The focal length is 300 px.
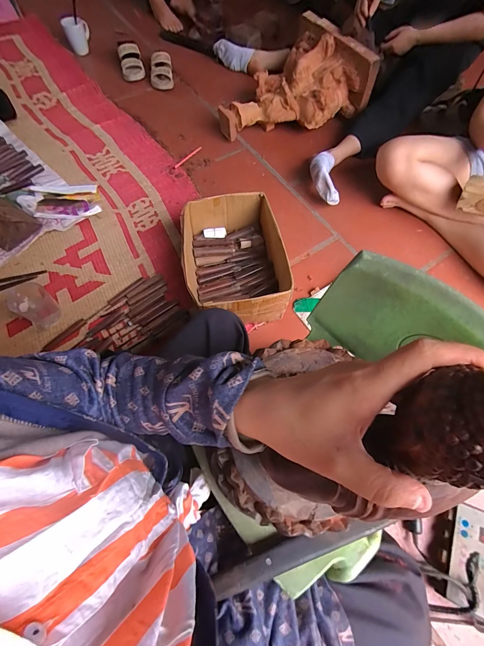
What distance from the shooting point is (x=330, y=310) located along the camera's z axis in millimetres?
410

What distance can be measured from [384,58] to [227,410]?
1.437m

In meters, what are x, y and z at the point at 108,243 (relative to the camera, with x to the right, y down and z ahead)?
(-0.402, -0.241, 0.893)

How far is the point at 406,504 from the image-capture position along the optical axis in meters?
0.161

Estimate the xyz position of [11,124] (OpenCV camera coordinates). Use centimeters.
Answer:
(-76.8, -66.2, 98.6)

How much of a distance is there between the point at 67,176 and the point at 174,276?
564 millimetres

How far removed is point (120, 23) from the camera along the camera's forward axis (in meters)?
1.234

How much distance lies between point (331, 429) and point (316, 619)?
0.392 metres

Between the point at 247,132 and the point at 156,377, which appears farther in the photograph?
the point at 247,132

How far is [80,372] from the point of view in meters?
0.274

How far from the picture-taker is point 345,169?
42.10 inches

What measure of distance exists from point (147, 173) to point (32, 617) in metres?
1.135

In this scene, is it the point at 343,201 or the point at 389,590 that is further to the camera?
the point at 343,201

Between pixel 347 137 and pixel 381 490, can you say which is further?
pixel 347 137

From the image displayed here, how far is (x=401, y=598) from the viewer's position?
0.411 m

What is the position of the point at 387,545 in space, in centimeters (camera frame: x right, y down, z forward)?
(22.8, 34.7, 46.1)

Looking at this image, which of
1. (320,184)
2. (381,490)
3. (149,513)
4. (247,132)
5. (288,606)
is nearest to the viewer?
(381,490)

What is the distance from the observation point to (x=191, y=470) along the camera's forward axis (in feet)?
1.560

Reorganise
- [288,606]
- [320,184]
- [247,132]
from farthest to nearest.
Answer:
[247,132]
[320,184]
[288,606]

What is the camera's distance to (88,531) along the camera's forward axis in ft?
0.657

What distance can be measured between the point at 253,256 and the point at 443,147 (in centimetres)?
63.7

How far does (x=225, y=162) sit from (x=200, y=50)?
0.733 meters

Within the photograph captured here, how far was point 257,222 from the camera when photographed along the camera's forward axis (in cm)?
89.3
